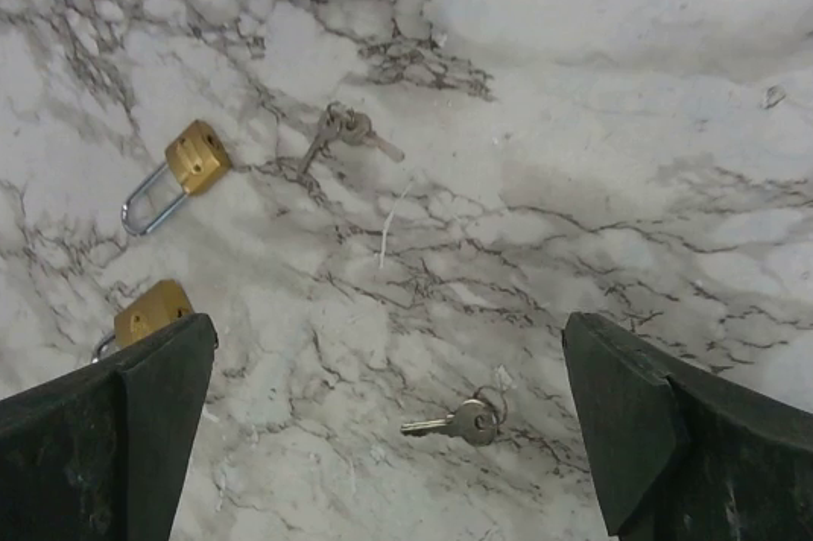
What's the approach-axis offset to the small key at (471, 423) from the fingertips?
21 mm
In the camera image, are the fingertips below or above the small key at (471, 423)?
above
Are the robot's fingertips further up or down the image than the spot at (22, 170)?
down
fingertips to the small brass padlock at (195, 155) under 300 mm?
yes
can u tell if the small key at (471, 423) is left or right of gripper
right
